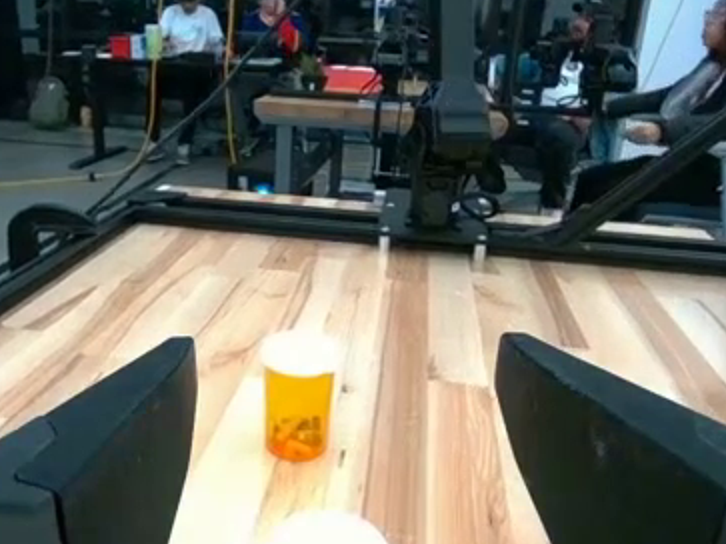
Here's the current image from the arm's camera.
**Question:** I'd like the distance from the camera to the point at (631,375). I need it in inches. Answer in JSON.
**Answer:** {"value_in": 20.9}

**Question:** I'd like the distance from the camera to the point at (531,479). I need it in inches. Answer in JSON.
**Answer:** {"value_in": 3.9}

**Question:** I'd like the distance from the camera to the point at (25,111). I need it in inches. Answer in JSON.
**Answer:** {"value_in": 163.6}

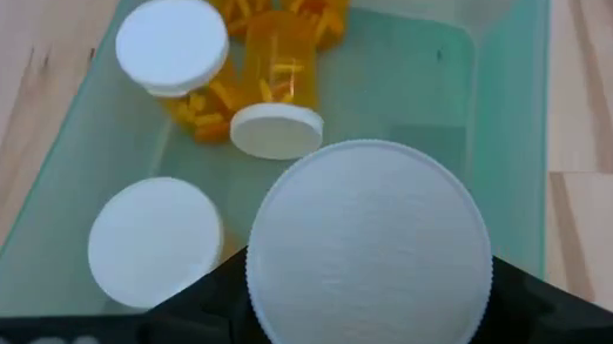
**Question:** I'd like the distance from the camera to the point at (444,234). I need it in inches. Answer in JSON.
**Answer:** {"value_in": 2.7}

**Question:** I'd like the distance from the camera to the point at (383,92). I need it in inches. Answer in JSON.
**Answer:** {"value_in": 9.0}

**Question:** I'd like the distance from the camera to the point at (181,215). I need it in inches. Answer in JSON.
**Answer:** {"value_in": 5.2}

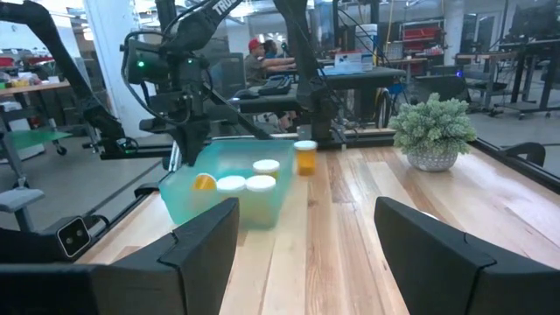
**Question:** I'd like the distance from the camera to the point at (33,119). I need it in inches. Answer in JSON.
**Answer:** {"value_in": 132.7}

**Question:** I'd like the distance from the camera to the point at (369,150). I need it in inches. Answer in JSON.
**Answer:** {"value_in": 28.4}

**Question:** I'd like the distance from the camera to the point at (160,111). I need it in inches. Answer in JSON.
**Answer:** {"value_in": 18.9}

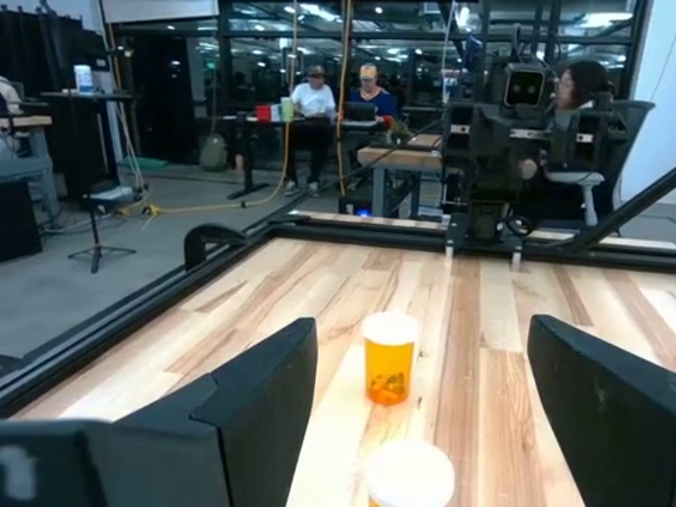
**Question:** I'd like the distance from the camera to the point at (544,461). I need it in inches. Answer in JSON.
**Answer:** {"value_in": 12.5}

**Question:** I'd like the distance from the camera to the point at (45,44). I need it in inches. Answer in JSON.
**Answer:** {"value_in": 134.4}

**Question:** I'd like the distance from the camera to the point at (203,130). I need it in inches. Answer in JSON.
**Answer:** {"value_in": 176.8}

